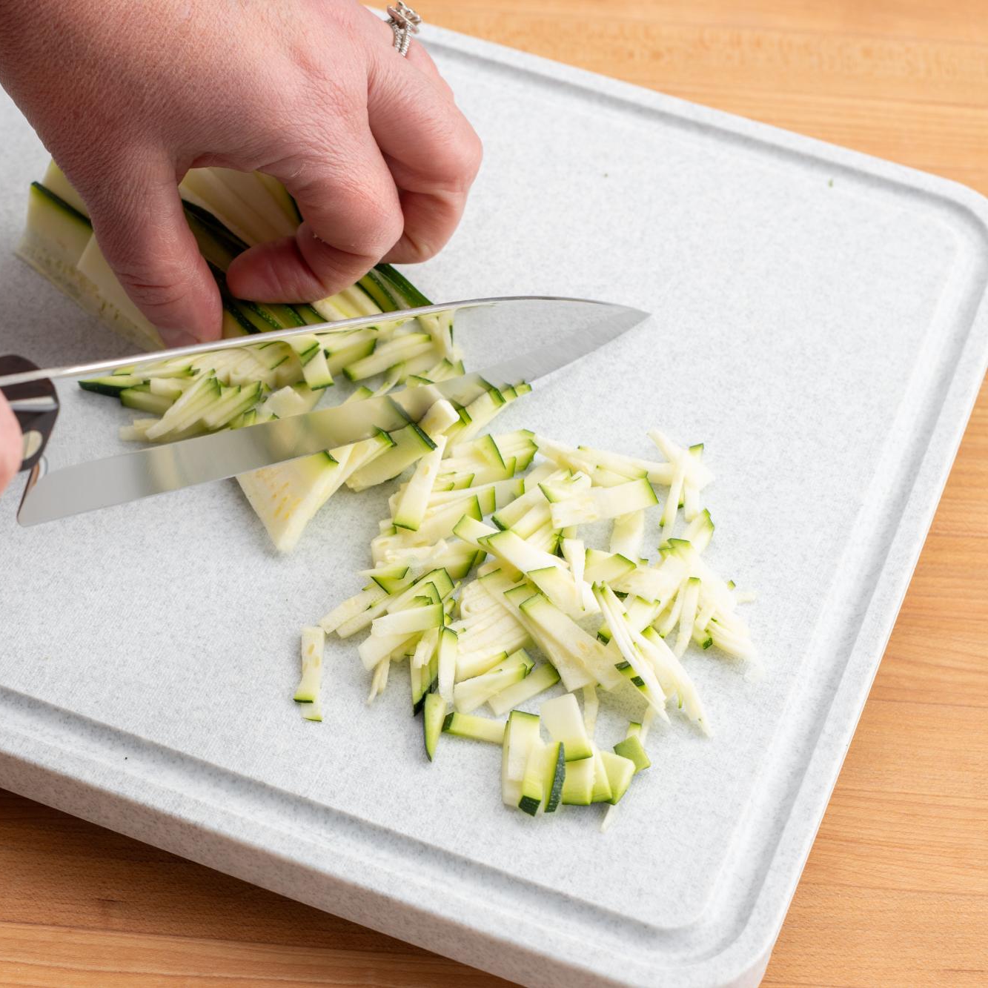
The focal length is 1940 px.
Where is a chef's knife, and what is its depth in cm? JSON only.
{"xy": [282, 439], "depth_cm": 49.2}
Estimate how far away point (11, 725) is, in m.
0.48
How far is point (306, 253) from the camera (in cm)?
50.8
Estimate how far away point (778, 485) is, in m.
0.51
